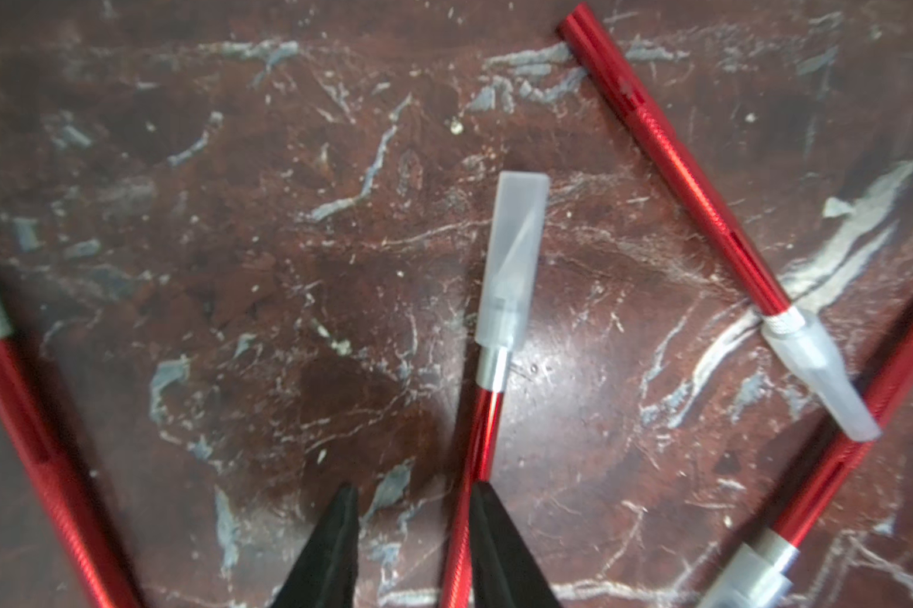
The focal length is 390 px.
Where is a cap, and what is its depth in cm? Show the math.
Position in the image: (521, 195)
Endpoints: (487, 256), (537, 264)
Apparent size = sqrt((537 - 487)**2 + (264 - 256)**2) = 51 px
True size ~ 1.3 cm
Distance from the camera = focal length * true size / apparent size = 390 * 1.3 / 51 = 9.9 cm
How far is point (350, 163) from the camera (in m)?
0.096
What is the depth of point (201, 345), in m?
0.097
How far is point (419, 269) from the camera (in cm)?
10.2
